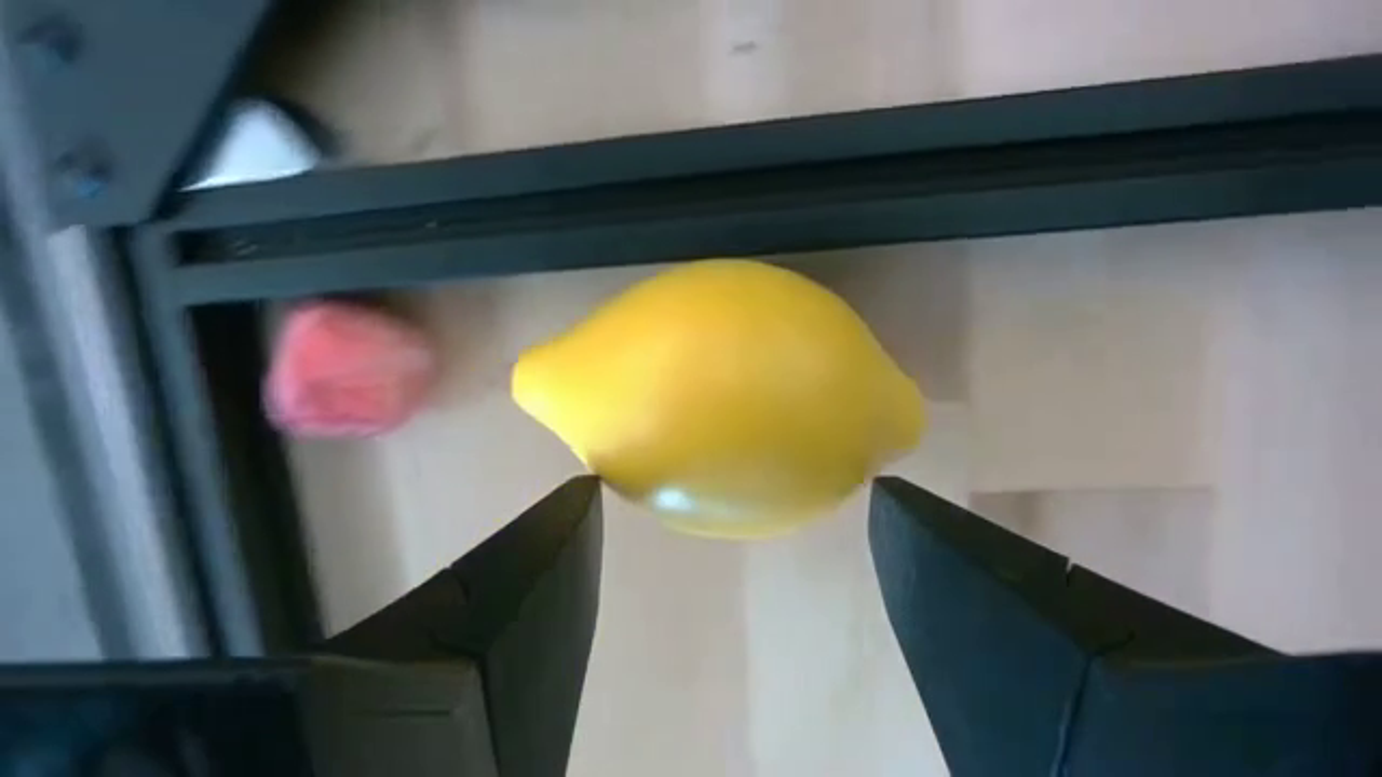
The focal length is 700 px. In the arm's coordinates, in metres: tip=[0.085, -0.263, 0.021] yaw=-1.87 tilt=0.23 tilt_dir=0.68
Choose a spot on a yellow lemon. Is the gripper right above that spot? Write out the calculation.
Yellow lemon: pixel (722, 391)
Where the gripper would land: (757, 510)
Error right in the picture ≈ -0.004 m
Error up in the picture ≈ 0.021 m
Picture right, in the arm's axes = (cos(yaw), sin(yaw)) = (cos(-1.87), sin(-1.87)) = (-0.295, -0.956)
Picture up, in the arm's axes = (-sin(yaw), cos(yaw)) = (0.956, -0.295)
Move = error right × picture right + error up × picture up = -0.004 × (-0.295, -0.956) + 0.021 × (0.956, -0.295) = (0.021, -0.002) m
Target = tip + move = (0.085, -0.263) + (0.021, -0.002) = (0.106, -0.265) m
Length of the move = √(0.021² + (-0.002)²) = 0.021 m
Lined up (within 0.02 m)? 0.021 ≥ 0.02, so no
